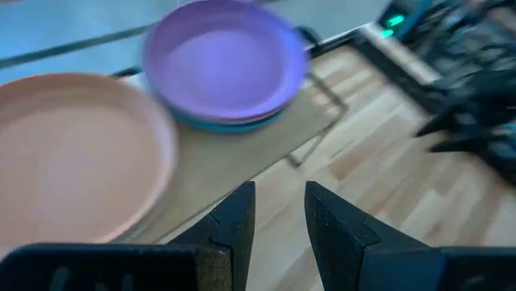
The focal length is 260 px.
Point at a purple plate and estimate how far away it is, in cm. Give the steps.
Position in the image: (224, 59)
Endpoints: (143, 59), (305, 59)
Size in pixels = 305 − 143 = 162 px
Physical size ≈ 19.2 cm
Depth = focal length × physical size ÷ size in pixels = 260 × 19.2 ÷ 162 = 30.8 cm
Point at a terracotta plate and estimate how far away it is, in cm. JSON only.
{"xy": [89, 132], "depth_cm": 27.8}
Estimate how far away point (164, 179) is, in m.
0.250
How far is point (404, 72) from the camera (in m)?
0.741
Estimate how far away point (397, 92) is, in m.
0.705
